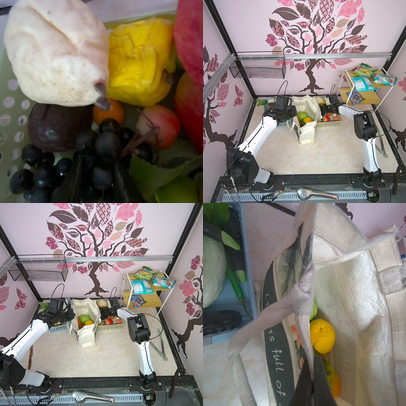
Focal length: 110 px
In this picture, how far from the camera is the yellow fruit at pixel column 321, row 336 (mm)? Just the number.
242
Would the surface at column 333, row 228 be farther from the viewpoint than the surface at column 333, row 328? Yes or no?
no
Estimate how far from the lens the surface at column 218, row 255 is. (Unit: mm) Just the number.
225
